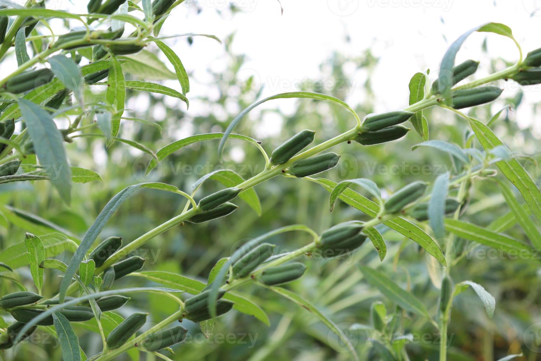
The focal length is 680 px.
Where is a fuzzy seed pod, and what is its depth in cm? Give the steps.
Position in the image: (314, 164)
Edges: (289, 172), (339, 156)
Size in pixels = √((339 - 289)² + (172 - 156)²) = 52 px
Actual size ≈ 2.6 cm
Depth = focal length × actual size / size in pixels = 680 × 2.6 / 52 = 34.0 cm
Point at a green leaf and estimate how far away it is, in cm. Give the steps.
Position in the image: (278, 97)
Edges: (225, 129), (343, 101)
Size in pixels = √((343 - 225)² + (129 - 101)²) = 121 px
Actual size ≈ 6.0 cm
Depth = focal length × actual size / size in pixels = 680 × 6.0 / 121 = 33.7 cm
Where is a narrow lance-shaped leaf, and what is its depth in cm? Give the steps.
Position in the image: (48, 146)
Edges: (25, 99), (70, 200)
Size in pixels = √((70 - 25)² + (200 - 99)²) = 111 px
Actual size ≈ 4.6 cm
Depth = focal length × actual size / size in pixels = 680 × 4.6 / 111 = 28.2 cm
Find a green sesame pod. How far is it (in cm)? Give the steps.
Position in the image: (384, 120)
Edges: (361, 125), (414, 113)
Size in pixels = √((414 - 361)² + (125 - 113)²) = 54 px
Actual size ≈ 2.6 cm
Depth = focal length × actual size / size in pixels = 680 × 2.6 / 54 = 32.7 cm
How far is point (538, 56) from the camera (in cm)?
31.7
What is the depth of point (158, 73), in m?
0.40
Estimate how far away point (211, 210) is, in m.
0.35
